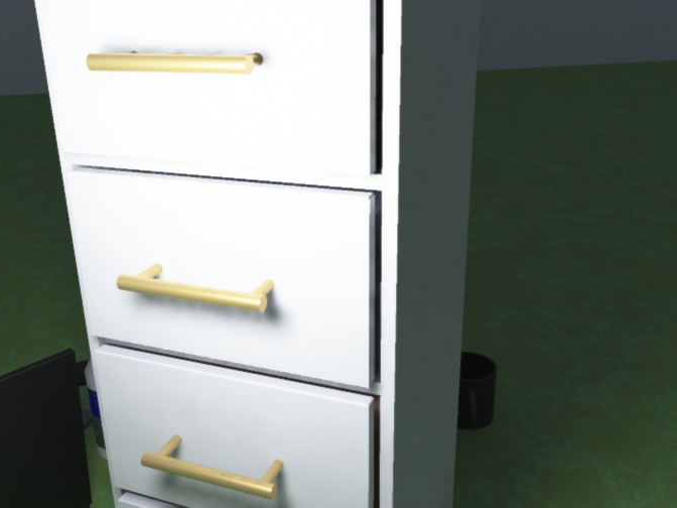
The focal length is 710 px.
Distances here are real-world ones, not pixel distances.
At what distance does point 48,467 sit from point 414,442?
0.41 meters

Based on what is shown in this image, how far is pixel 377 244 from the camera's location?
46.5cm

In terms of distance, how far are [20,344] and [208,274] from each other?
83.6 cm

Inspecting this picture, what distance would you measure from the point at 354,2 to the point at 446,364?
38.0 centimetres

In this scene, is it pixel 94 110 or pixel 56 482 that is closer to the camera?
pixel 94 110

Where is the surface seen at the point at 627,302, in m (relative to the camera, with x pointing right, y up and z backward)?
(0.526, -0.089, -1.309)

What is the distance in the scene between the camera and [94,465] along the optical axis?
34.74 inches

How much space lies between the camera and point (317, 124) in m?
0.42

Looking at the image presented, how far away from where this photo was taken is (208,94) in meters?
0.44

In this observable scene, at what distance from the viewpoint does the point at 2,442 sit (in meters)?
0.69

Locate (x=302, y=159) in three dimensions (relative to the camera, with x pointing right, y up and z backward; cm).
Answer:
(-2.2, 5.8, -43.6)

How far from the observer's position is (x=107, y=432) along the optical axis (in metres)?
0.59

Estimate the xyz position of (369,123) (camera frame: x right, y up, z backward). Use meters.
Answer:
(0.018, 0.076, -0.413)

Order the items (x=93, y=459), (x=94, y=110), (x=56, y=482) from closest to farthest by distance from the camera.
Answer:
(x=94, y=110)
(x=56, y=482)
(x=93, y=459)

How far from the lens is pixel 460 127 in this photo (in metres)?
0.60

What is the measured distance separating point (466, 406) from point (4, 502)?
1.834ft

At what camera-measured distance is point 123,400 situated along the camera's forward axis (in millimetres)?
566

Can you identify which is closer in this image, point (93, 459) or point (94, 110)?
point (94, 110)

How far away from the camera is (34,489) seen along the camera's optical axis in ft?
2.42

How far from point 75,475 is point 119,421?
24.8 centimetres

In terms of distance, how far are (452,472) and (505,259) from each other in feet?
2.62

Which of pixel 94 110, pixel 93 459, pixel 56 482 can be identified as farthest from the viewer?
pixel 93 459
